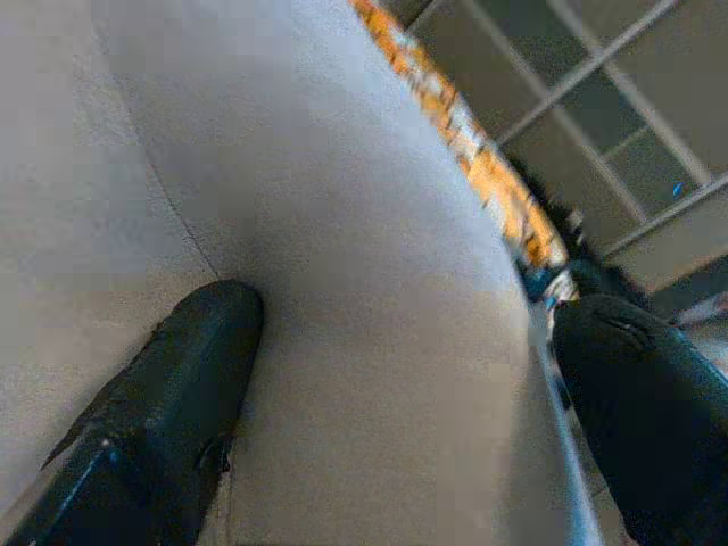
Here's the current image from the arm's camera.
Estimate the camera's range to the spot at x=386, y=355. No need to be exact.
The camera is 86 mm from the spot at x=386, y=355.
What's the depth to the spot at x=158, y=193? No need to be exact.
The spot at x=158, y=193 sits about 105 mm away.
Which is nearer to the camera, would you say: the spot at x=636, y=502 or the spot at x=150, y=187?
The spot at x=636, y=502 is closer.
